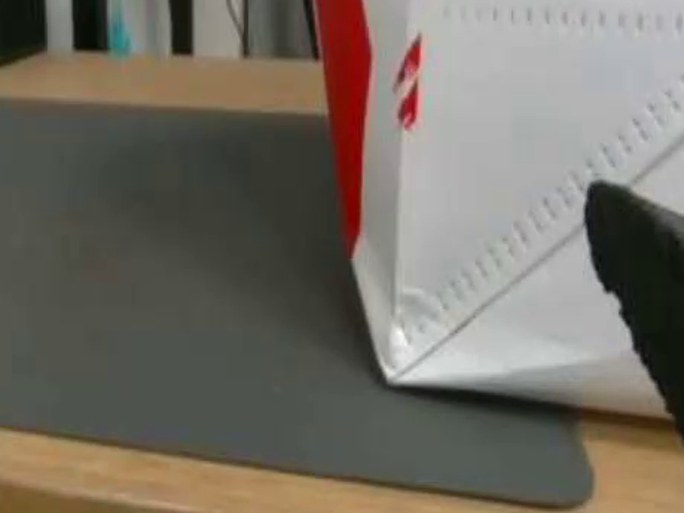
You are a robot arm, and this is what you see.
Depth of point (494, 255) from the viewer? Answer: roughly 26.1 cm
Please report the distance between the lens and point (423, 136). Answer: roughly 25.6 cm
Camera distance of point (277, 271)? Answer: roughly 36.0 cm
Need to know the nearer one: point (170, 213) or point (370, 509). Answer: point (370, 509)
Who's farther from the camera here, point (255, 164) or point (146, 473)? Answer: point (255, 164)
